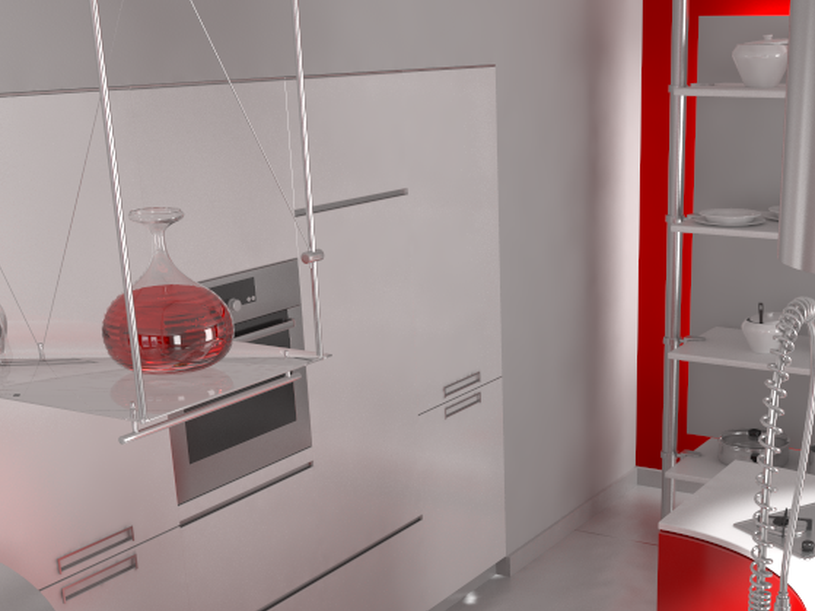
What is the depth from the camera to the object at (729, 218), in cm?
509.6
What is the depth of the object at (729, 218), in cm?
509.2
